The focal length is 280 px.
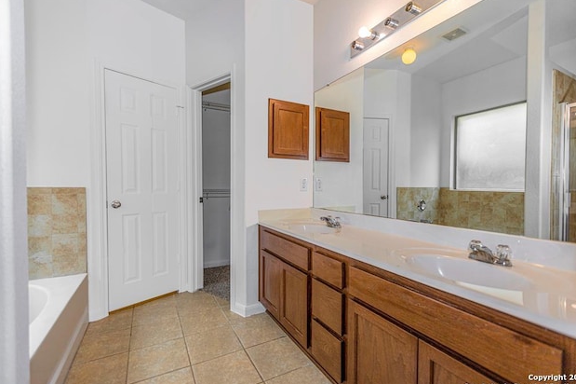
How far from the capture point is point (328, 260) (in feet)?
4.61

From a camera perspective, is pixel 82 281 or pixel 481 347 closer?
pixel 481 347

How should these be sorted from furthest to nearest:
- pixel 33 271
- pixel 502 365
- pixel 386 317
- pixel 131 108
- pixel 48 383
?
pixel 131 108
pixel 33 271
pixel 48 383
pixel 386 317
pixel 502 365

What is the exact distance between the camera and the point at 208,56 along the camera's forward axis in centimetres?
251

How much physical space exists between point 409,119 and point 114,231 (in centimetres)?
241

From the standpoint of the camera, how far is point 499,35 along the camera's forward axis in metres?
1.21

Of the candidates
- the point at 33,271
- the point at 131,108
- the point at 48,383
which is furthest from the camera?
the point at 131,108

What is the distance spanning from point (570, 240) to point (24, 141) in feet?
5.34

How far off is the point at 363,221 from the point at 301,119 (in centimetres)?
107

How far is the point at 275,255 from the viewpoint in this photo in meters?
1.97

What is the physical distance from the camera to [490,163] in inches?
49.0

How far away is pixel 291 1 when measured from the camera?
2395 millimetres

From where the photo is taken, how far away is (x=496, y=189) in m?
1.22

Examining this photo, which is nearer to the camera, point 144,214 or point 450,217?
point 450,217

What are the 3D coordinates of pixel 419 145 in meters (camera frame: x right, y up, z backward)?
(0.75, 0.26, -1.58)

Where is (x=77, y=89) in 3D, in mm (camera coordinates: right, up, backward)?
(-1611, 780, -2150)

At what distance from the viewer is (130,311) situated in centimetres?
236

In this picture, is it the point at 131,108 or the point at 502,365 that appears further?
the point at 131,108

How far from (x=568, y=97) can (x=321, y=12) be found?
1.99 m

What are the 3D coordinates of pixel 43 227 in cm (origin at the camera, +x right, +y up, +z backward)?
(-178, -26, -203)

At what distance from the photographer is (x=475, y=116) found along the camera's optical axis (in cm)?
130

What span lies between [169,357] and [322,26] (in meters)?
2.74

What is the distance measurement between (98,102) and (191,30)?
1115mm
